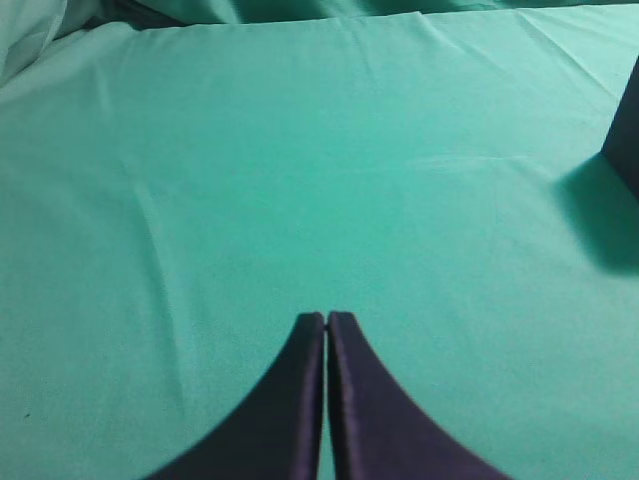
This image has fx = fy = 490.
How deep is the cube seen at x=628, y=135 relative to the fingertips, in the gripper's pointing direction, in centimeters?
24.8 cm

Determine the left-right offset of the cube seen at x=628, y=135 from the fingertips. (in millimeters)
right by 213 mm

